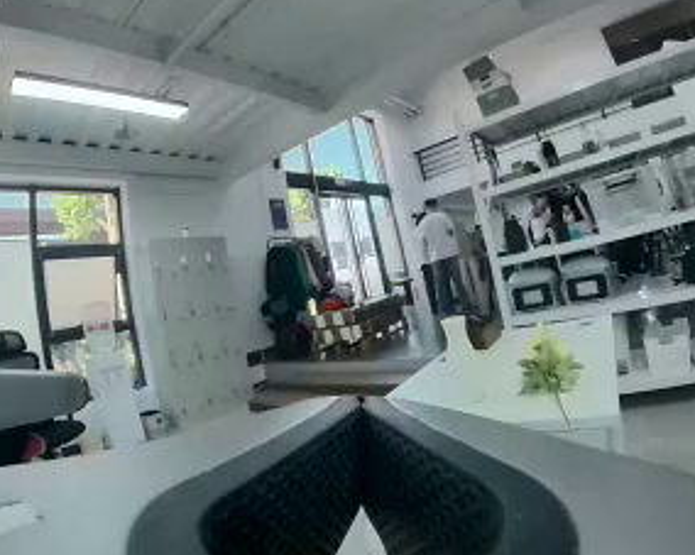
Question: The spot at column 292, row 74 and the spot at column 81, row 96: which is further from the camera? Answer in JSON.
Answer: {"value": "spot at column 292, row 74"}

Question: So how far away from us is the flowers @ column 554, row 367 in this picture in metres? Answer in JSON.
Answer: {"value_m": 0.75}

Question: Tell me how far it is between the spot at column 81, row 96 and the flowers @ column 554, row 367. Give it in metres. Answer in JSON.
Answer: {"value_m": 2.62}

